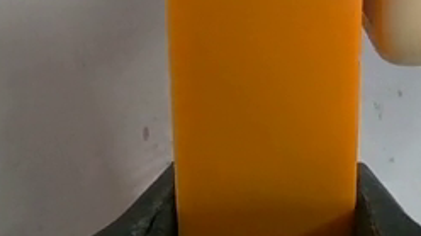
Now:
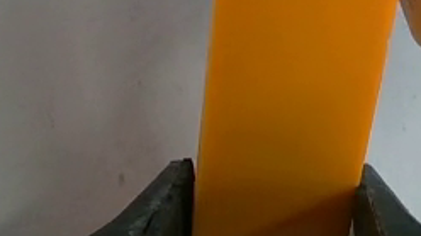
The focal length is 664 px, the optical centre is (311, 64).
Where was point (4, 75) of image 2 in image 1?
[44, 17]
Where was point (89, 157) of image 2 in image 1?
[117, 105]
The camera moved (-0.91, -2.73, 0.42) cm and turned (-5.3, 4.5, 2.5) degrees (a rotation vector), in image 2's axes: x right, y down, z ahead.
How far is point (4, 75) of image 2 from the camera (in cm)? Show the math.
Match in image 1: (44, 17)
Lens distortion: small
Without the rotation = (44, 17) rotated by (5.3, -4.5, -2.5) degrees = (-25, -35)
Parallax in y = -35 − 75 = -110 px
Pixels from centre = -35 − 64 = -99 px
Depth = (focal length × move down − pixels from centre × move ahead) ÷ parallax = (664 × (-2.73) − (-99) × 0.42) ÷ (-110) = (-1812.72 − (-41.58)) ÷ (-110) = -1771.14 ÷ (-110) = 16.1 cm
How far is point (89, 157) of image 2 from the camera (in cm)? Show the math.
Match in image 1: (117, 105)
Lens distortion: small
Without the rotation = (117, 105) rotated by (5.3, -4.5, -2.5) degrees = (60, 54)
Parallax in y = 54 − 157 = -103 px
Pixels from centre = 54 − 64 = -10 px
Depth = (focal length × move down − pixels from centre × move ahead) ÷ parallax = (664 × (-2.73) − (-10) × 0.42) ÷ (-103) = (-1812.72 − (-4.2)) ÷ (-103) = -1808.52 ÷ (-103) = 17.6 cm
